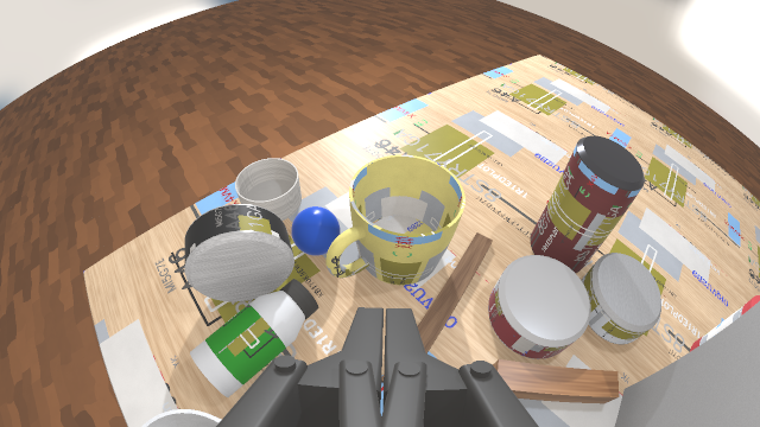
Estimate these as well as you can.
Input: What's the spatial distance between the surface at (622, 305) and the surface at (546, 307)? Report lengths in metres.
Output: 0.08
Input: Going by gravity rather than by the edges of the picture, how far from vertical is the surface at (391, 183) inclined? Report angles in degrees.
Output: 5
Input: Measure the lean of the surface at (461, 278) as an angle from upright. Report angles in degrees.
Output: 89
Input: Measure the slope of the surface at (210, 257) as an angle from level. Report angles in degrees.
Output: 90
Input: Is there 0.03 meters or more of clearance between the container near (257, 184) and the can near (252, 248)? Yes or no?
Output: yes
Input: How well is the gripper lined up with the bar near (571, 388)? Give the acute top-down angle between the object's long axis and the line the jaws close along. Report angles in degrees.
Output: 12
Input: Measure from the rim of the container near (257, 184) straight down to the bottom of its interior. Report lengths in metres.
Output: 0.03
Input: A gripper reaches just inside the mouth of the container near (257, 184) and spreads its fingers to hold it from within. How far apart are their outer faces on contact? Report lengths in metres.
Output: 0.06
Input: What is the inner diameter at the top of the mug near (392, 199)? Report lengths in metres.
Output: 0.08
